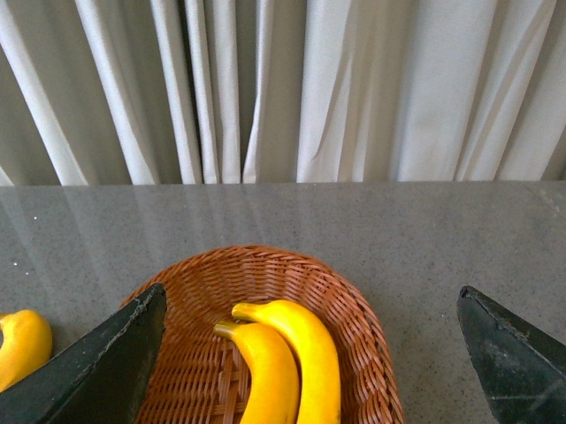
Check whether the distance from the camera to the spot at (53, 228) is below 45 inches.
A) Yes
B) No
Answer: A)
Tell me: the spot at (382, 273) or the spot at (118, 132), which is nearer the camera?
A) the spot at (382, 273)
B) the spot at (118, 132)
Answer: A)
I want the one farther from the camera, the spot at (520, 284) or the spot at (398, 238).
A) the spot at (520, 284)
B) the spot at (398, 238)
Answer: B)
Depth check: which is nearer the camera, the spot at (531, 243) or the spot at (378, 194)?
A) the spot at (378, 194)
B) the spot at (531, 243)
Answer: B)
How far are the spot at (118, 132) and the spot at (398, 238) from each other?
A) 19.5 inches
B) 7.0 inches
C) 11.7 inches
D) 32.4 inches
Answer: A)
